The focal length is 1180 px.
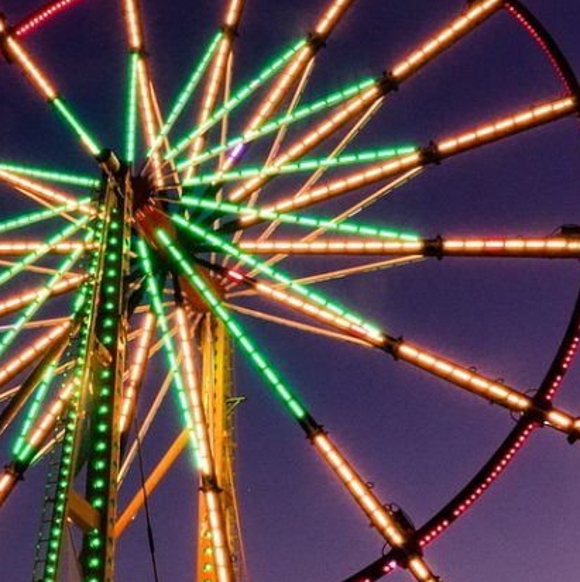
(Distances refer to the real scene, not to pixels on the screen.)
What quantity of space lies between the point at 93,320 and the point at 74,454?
1428 mm

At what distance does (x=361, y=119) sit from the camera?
16.4 meters

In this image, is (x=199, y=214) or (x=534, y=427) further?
(x=199, y=214)

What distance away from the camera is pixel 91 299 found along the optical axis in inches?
492

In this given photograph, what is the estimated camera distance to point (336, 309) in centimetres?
1509

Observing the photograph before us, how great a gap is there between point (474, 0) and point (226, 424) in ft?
21.4

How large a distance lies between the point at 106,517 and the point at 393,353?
18.9ft

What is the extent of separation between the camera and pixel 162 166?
1685 cm

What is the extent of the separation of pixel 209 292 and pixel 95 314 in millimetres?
4742

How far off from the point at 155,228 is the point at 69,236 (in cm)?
151

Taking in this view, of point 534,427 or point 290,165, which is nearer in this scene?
point 534,427

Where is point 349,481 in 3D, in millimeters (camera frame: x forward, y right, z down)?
(13755, 697, 2247)

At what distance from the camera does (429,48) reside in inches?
625

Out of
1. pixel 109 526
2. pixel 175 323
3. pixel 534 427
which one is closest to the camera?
pixel 109 526

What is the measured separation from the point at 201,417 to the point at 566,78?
20.6 feet

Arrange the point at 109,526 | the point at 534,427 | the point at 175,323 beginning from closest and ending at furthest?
the point at 109,526, the point at 534,427, the point at 175,323

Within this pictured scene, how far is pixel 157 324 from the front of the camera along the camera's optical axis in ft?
53.7

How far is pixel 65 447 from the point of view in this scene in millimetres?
10105

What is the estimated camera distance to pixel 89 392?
11.9 meters

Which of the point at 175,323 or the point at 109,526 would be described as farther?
the point at 175,323

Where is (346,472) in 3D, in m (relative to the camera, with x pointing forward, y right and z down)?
(13.84, 0.67, 2.16)

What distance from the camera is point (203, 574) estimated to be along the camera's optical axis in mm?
14442

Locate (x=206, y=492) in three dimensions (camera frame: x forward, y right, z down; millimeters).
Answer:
(14512, -1035, 2509)
